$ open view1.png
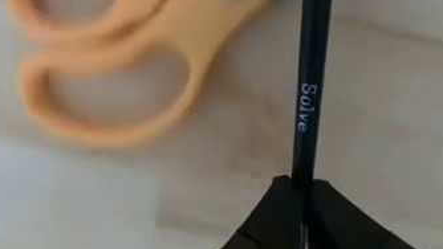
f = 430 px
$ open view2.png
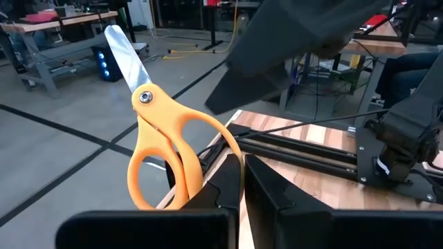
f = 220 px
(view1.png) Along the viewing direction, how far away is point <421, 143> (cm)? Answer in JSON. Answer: {"value_cm": 11.2}
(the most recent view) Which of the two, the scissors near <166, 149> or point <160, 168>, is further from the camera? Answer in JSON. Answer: {"value": "point <160, 168>"}
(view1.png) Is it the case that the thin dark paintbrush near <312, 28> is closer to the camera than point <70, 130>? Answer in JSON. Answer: {"value": true}
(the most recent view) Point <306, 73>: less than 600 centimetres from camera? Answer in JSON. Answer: {"value": true}
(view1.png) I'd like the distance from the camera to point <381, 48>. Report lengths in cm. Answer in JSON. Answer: {"value_cm": 10.5}
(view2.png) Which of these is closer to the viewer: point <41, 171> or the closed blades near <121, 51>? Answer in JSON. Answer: {"value": "closed blades near <121, 51>"}
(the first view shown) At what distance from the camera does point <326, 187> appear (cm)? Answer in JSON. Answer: {"value_cm": 9.5}
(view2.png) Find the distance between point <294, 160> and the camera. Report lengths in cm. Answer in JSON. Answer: {"value_cm": 51.6}
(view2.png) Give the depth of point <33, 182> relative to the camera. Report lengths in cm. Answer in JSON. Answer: {"value_cm": 166.6}
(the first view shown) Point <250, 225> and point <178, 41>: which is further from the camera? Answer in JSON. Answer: {"value": "point <178, 41>"}
